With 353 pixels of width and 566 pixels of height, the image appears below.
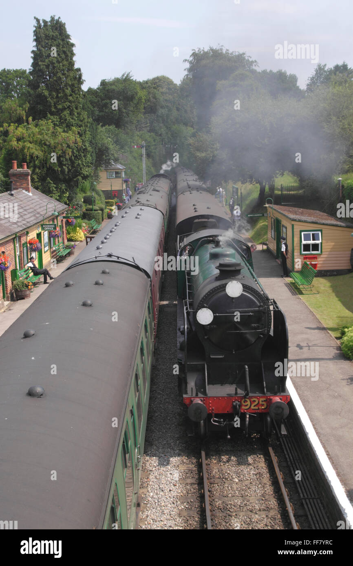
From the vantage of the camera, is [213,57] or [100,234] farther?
[213,57]

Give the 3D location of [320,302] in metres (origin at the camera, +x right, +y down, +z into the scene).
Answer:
(5.09, 0.69, 16.64)

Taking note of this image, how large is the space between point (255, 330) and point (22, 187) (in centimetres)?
1889

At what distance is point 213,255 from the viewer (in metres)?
9.76

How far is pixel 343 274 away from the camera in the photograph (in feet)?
65.0

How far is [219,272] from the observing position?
877 centimetres

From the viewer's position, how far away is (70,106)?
121 feet

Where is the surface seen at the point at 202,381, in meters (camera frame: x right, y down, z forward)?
(0.50, 1.87, 8.95)

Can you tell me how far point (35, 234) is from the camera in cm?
2067

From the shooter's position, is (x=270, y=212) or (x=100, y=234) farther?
(x=270, y=212)

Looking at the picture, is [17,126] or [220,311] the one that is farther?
[17,126]

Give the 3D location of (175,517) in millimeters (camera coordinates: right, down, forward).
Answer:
(-22, 3647, 7293)

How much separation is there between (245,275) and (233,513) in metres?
4.18

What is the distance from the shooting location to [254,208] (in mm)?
35781

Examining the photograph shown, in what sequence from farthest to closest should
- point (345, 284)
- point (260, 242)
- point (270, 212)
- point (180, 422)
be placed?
point (260, 242)
point (270, 212)
point (345, 284)
point (180, 422)

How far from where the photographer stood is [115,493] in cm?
457

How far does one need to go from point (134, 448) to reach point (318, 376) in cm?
619

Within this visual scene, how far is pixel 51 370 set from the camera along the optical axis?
4.96 metres

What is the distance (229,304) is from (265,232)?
846 inches

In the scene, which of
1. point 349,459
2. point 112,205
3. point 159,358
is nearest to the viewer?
point 349,459

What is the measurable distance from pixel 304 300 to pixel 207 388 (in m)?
9.14

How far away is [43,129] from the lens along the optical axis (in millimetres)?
31125

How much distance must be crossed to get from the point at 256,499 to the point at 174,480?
1437 millimetres
